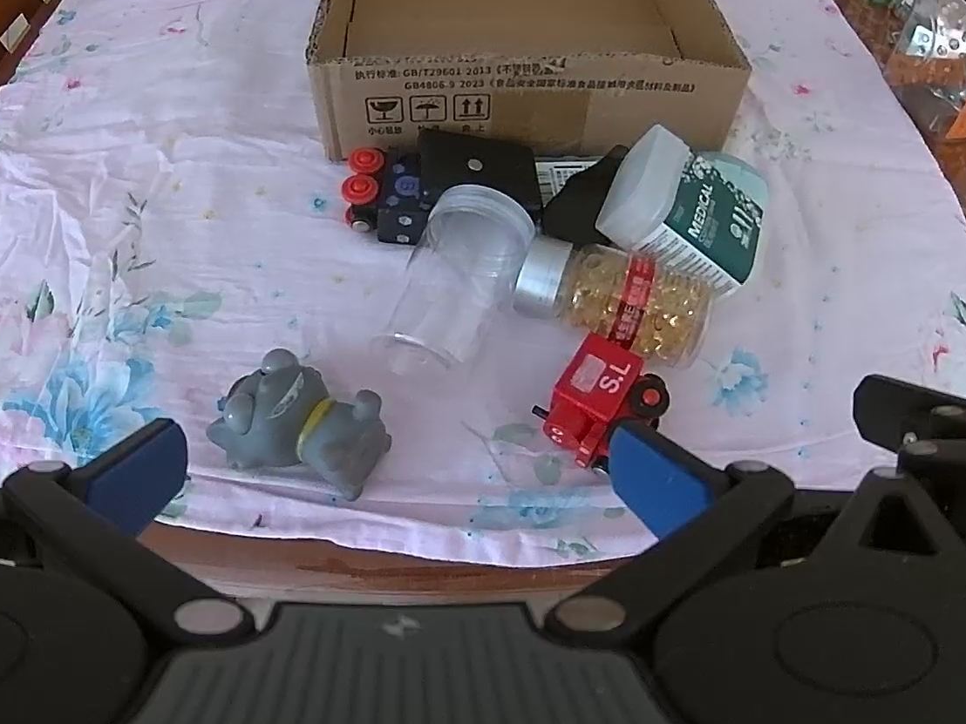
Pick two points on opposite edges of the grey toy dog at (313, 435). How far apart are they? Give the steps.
Actual span ≈ 6.9 cm
Endpoints: (228, 393), (375, 465)
Span in pixels = √((375 − 228)² + (465 − 393)²) = 164 px
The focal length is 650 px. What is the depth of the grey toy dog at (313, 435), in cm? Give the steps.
Depth = focal length × actual span / span in pixels = 650 × 6.9 / 164 = 27.3 cm
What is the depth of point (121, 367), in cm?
31.0
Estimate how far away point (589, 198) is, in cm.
33.6
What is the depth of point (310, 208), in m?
0.370
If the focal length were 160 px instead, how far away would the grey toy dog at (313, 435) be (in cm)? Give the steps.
Depth = focal length × actual span / span in pixels = 160 × 6.9 / 164 = 6.7 cm
